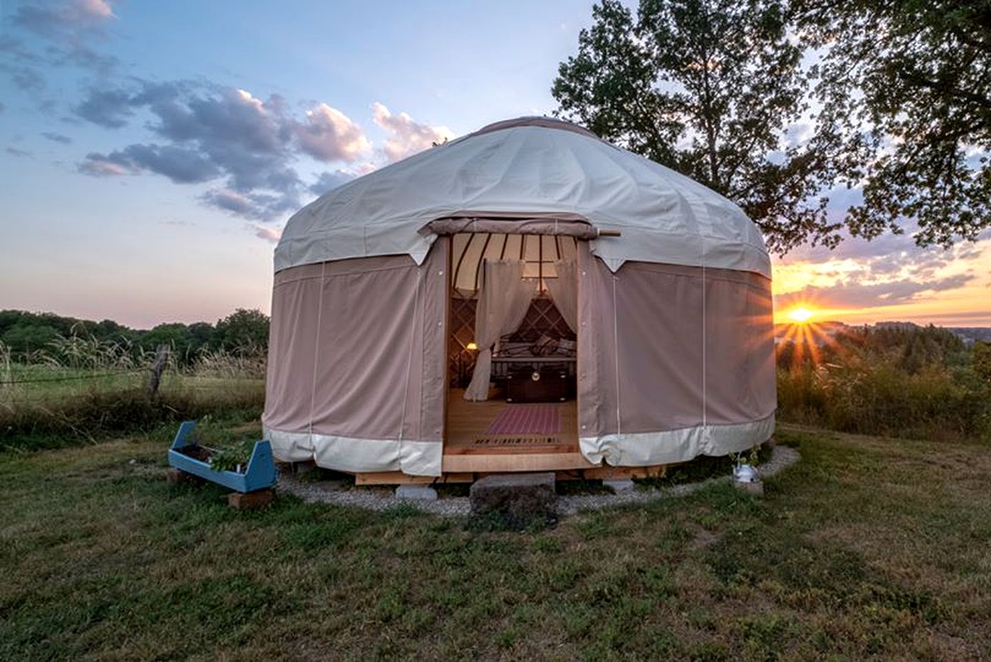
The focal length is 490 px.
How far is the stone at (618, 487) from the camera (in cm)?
330.5
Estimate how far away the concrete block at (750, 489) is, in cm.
316.6
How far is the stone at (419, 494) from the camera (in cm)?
321.5
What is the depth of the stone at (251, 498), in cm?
291.8
